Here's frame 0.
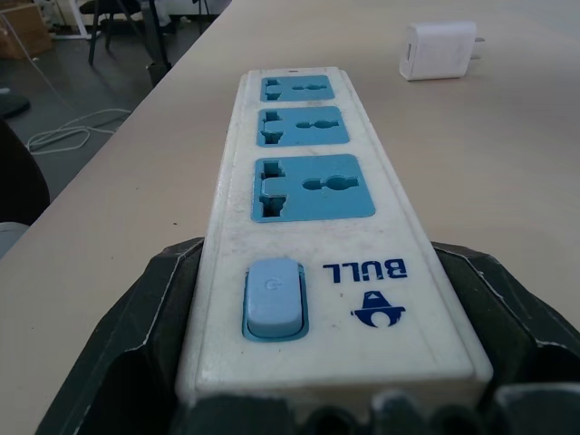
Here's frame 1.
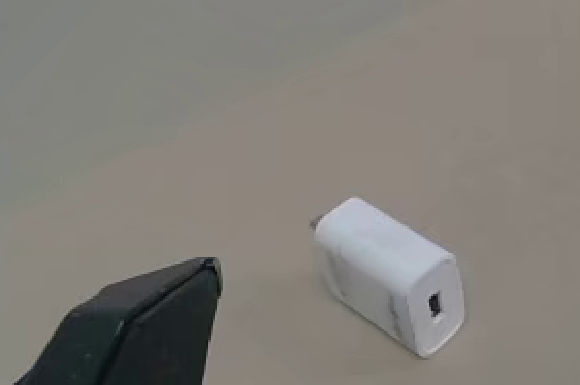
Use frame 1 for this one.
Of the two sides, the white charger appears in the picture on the right.
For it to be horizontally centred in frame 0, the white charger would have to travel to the left.
